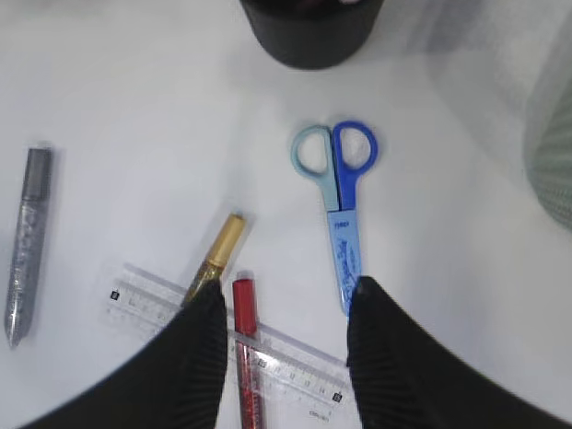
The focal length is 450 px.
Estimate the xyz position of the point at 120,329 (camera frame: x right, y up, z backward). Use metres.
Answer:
(-0.108, -0.074, -0.300)

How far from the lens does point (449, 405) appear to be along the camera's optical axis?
2.61 inches

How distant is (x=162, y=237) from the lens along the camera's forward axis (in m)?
0.292

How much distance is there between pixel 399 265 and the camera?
28.3cm

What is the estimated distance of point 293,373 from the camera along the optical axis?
29.4cm

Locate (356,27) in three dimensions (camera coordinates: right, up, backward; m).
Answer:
(0.033, 0.088, -0.209)

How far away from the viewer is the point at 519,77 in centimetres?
26.8

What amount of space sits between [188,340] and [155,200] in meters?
0.216

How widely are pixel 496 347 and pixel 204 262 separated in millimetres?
188

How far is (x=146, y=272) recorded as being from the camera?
0.295 m

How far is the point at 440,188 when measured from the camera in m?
0.277

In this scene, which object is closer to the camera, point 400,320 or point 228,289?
point 400,320

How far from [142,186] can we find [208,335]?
213 millimetres

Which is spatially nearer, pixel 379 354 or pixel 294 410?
pixel 379 354

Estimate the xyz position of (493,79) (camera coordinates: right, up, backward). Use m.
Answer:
(0.124, 0.081, -0.269)

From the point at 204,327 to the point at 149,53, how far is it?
238 millimetres

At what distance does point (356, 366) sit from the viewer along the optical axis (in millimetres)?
110

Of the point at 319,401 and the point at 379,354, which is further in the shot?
the point at 319,401

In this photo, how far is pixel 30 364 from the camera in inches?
12.10

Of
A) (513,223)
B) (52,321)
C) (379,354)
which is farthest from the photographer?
(52,321)

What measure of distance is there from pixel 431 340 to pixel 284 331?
21.3 cm

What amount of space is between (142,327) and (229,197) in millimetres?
102

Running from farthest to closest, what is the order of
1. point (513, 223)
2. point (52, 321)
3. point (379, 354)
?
1. point (52, 321)
2. point (513, 223)
3. point (379, 354)
